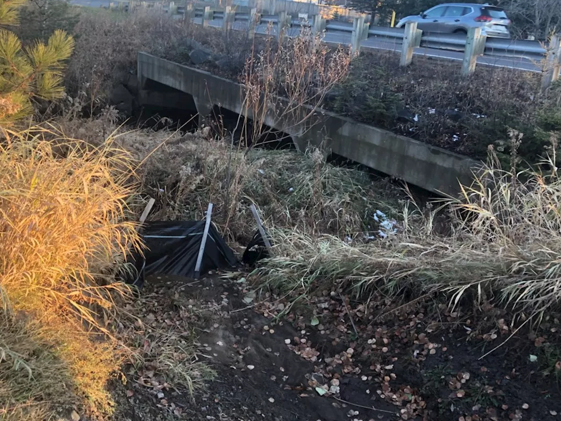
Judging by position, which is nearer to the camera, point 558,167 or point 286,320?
point 286,320

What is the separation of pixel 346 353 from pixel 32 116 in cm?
327

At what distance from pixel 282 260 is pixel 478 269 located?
5.70 ft

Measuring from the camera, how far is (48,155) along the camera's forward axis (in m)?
3.74

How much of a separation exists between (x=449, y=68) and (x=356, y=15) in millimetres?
15542

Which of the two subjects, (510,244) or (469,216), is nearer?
(510,244)

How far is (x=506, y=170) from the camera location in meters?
5.97

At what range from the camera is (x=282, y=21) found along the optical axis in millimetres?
11231

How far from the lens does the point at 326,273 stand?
183 inches

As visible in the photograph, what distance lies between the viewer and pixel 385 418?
132 inches

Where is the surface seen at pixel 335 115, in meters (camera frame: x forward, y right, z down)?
(8.31, 0.85, -1.47)

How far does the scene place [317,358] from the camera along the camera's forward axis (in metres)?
3.93

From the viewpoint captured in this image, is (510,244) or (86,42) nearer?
(510,244)

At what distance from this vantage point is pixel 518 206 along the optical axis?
488cm

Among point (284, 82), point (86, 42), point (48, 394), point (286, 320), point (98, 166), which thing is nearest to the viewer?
point (48, 394)

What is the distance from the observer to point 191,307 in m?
4.41

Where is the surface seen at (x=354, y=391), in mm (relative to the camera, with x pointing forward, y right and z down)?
(3584, 496, 1210)

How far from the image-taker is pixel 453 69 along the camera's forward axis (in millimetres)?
9361

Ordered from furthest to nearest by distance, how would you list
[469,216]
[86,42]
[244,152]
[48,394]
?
[86,42]
[244,152]
[469,216]
[48,394]

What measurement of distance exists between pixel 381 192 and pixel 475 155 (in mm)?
1440

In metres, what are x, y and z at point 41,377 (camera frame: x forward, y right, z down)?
(2.59, -1.18, 0.82)

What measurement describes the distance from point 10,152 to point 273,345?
7.52 feet

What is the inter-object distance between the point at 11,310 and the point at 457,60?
9.26 metres
